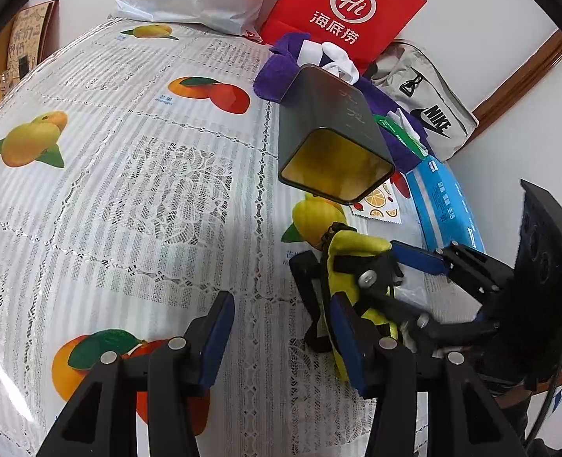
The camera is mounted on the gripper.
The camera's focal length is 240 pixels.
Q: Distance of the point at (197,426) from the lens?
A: 0.084 m
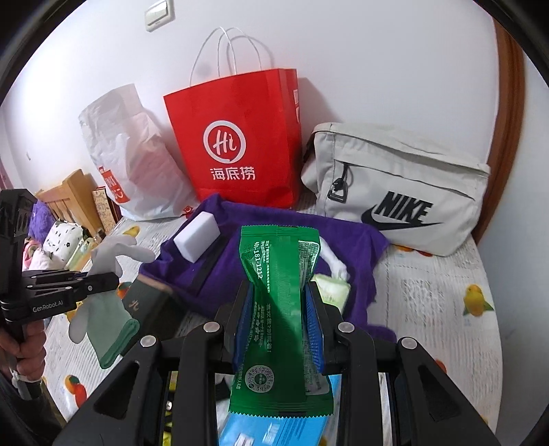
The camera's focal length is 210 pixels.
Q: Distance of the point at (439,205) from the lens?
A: 0.263 m
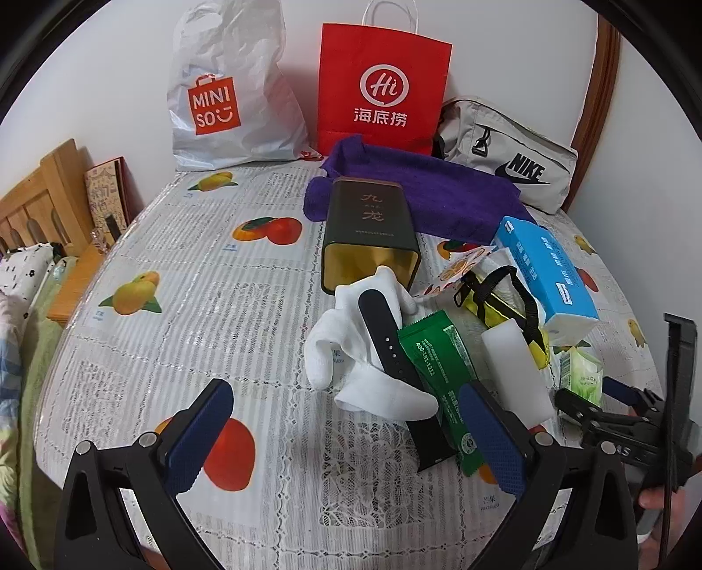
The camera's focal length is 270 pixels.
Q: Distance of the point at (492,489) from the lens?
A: 0.146 m
